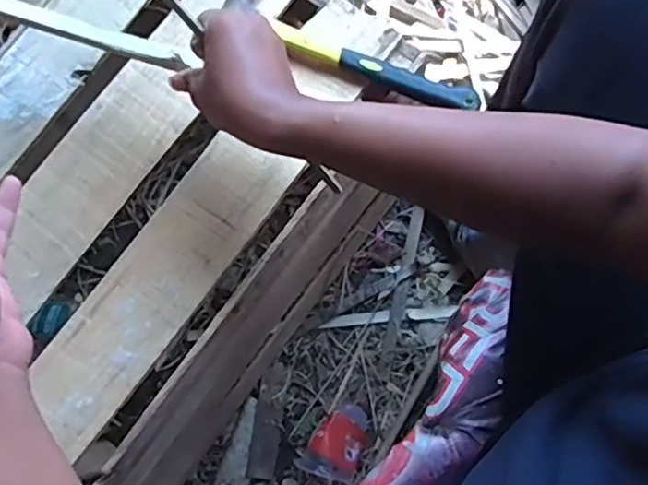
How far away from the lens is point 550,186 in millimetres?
389

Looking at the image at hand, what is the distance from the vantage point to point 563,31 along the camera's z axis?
19.43 inches

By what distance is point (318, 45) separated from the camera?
0.62m

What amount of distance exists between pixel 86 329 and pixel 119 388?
6.6cm

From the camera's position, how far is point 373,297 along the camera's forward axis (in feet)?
2.95

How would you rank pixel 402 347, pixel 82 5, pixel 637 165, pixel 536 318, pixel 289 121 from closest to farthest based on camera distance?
pixel 637 165, pixel 289 121, pixel 536 318, pixel 82 5, pixel 402 347

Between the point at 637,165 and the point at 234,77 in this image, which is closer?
the point at 637,165

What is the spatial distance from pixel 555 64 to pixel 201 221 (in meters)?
0.34

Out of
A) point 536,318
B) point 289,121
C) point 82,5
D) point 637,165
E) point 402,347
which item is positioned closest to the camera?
point 637,165

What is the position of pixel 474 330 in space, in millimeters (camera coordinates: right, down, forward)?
(168, 98, 685)

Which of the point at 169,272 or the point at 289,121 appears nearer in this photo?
the point at 289,121

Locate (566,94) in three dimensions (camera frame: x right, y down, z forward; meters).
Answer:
(0.198, -0.121, 0.506)

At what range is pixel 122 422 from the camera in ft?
2.87

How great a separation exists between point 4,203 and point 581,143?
0.37 metres

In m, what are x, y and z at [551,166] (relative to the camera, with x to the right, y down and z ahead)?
(0.143, -0.048, 0.387)

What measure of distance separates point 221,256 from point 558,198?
0.31 metres

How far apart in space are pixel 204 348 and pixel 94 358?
0.323 ft

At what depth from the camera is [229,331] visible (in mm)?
585

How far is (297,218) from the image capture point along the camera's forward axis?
0.59m

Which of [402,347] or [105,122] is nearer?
[105,122]

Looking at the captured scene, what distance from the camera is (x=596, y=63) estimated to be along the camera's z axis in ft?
1.62

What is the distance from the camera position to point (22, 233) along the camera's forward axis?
599mm

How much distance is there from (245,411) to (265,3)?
0.54 metres
